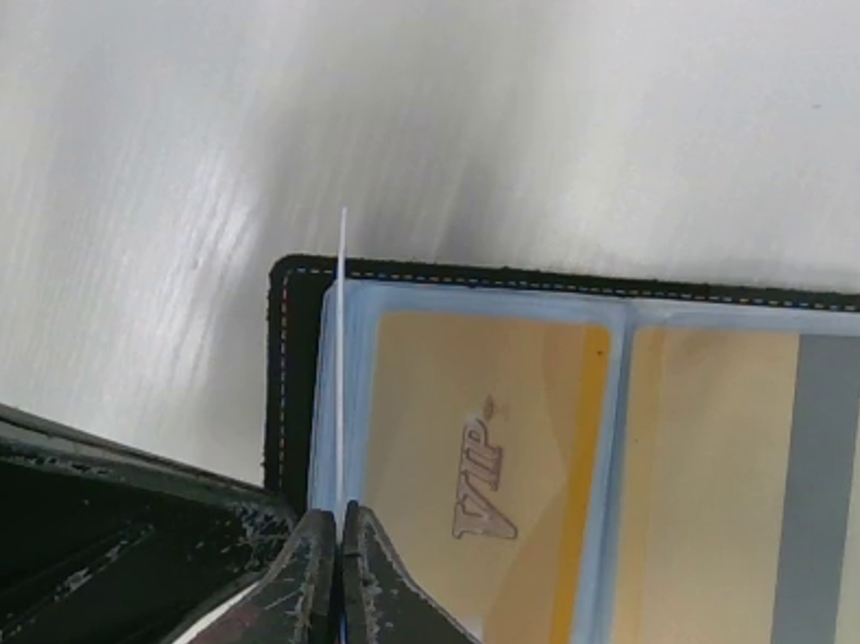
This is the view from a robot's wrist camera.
Input: The gold card at pixel (487, 402): left or right of the hand?
Output: right
Input: To get my fingers lined up with the card holder at pixel (804, 424), which way and how far do I move sideways, in centimeters?
Output: 10.0 centimetres to the right
Input: How far ahead of the fingertips, along the gripper's axis, is the gold card at pixel (487, 402), in centimeters?
Output: 4.4 centimetres
Input: How far into the scene is the card holder at pixel (804, 424), counting from the camera, in centimeters?
Output: 18.6 centimetres
